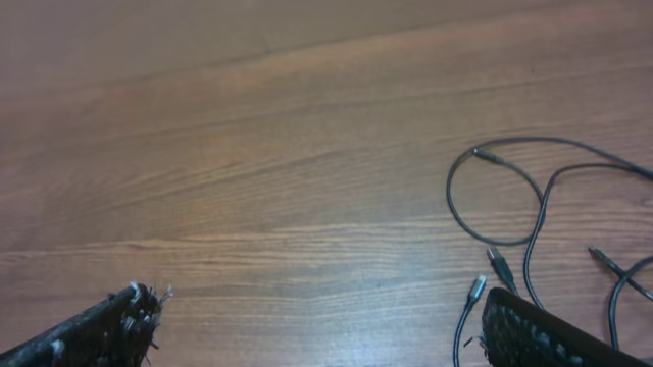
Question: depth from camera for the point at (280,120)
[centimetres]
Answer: around 54.9 cm

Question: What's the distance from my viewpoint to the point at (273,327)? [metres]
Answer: around 0.381 m

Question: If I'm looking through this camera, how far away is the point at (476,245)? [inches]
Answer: around 15.1 in

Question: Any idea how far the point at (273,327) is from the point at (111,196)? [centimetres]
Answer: around 35.9 cm

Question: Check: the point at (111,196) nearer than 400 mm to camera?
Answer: no

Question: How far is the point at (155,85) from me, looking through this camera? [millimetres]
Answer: around 672 mm

